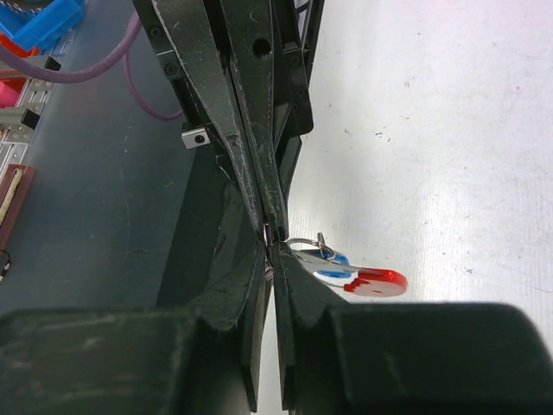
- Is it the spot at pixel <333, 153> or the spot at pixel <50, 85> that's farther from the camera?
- the spot at pixel <50, 85>
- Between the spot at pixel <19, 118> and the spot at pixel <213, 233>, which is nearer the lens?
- the spot at pixel <213, 233>
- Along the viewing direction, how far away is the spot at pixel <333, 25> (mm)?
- about 531 mm
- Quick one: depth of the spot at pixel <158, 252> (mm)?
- about 488 mm
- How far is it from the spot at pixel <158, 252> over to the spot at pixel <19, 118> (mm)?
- about 423 mm
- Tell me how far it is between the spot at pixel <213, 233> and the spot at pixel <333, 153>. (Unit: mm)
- about 198 mm
